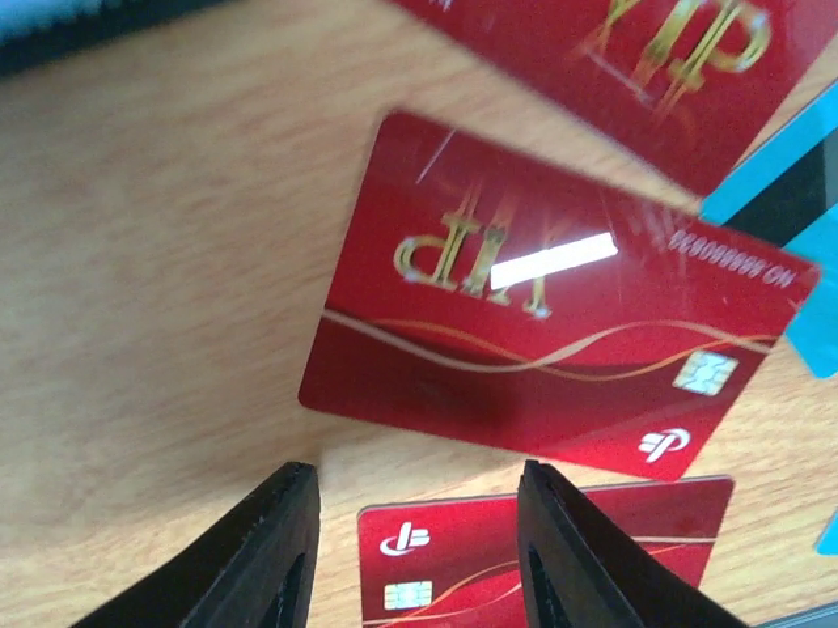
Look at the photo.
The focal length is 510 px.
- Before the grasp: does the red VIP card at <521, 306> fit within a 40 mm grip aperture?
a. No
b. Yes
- a
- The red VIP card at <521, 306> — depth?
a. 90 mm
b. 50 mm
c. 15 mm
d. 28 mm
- a
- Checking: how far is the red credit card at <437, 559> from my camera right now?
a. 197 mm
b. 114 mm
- b
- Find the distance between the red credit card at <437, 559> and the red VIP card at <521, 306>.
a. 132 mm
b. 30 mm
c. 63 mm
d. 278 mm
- c
